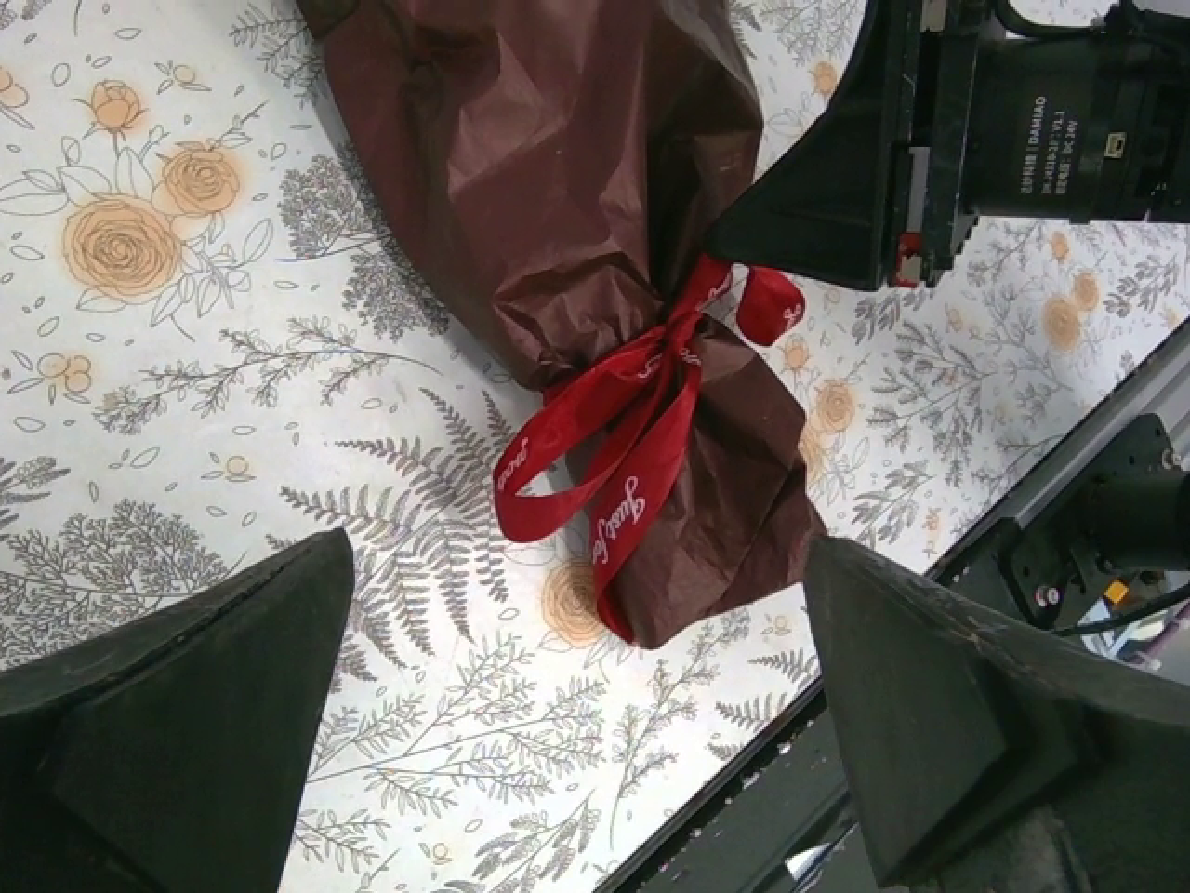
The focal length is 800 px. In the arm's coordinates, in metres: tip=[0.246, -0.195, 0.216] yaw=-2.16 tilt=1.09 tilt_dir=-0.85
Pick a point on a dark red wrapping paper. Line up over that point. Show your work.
Dark red wrapping paper: at (551, 119)
Spot straight below the gripper: (368, 568)
Error right in the image ≈ 0.046 m
Error up in the image ≈ 0.170 m
Image right, in the arm's axes = (cos(yaw), sin(yaw)) = (cos(-2.16), sin(-2.16)) = (-0.556, -0.831)
Image up, in the arm's axes = (-sin(yaw), cos(yaw)) = (0.831, -0.556)
Move = error right * image right + error up * image up = 0.046 * (-0.556, -0.831) + 0.170 * (0.831, -0.556) = (0.116, -0.133) m
Target = tip + move = (0.246, -0.195) + (0.116, -0.133) = (0.362, -0.328) m
Length of the move = sqrt(0.116^2 + (-0.133)^2) = 0.176 m
Lined up before moving (within 0.02 m)? 0.176 >= 0.02, so no
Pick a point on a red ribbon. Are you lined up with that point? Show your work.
Red ribbon: at (629, 399)
Spot straight below the gripper: (368, 568)
Error right in the image ≈ 0.098 m
Error up in the image ≈ 0.073 m
Image right, in the arm's axes = (cos(yaw), sin(yaw)) = (cos(-2.16), sin(-2.16)) = (-0.556, -0.831)
Image up, in the arm's axes = (-sin(yaw), cos(yaw)) = (0.831, -0.556)
Move = error right * image right + error up * image up = 0.098 * (-0.556, -0.831) + 0.073 * (0.831, -0.556) = (0.006, -0.122) m
Target = tip + move = (0.246, -0.195) + (0.006, -0.122) = (0.252, -0.317) m
Length of the move = sqrt(0.006^2 + (-0.122)^2) = 0.122 m
Lined up (within 0.02 m)? 0.122 >= 0.02, so no
